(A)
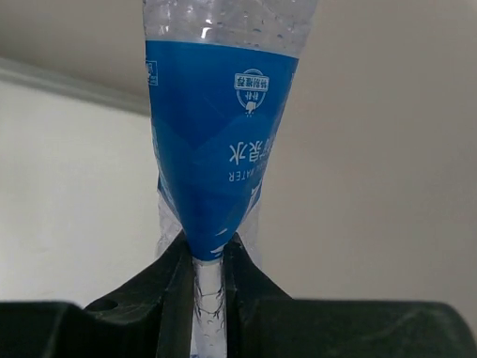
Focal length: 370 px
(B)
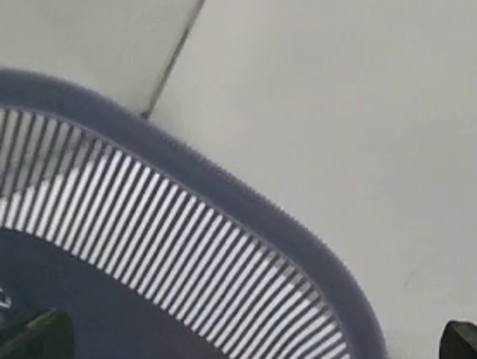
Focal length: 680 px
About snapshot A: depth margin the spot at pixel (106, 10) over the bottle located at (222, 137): 0.545 metres
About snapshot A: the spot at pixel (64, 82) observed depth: 0.696 metres
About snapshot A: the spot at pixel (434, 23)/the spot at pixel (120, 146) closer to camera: The spot at pixel (434, 23)
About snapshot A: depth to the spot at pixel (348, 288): 0.571 metres
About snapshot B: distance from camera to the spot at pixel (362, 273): 0.715 metres
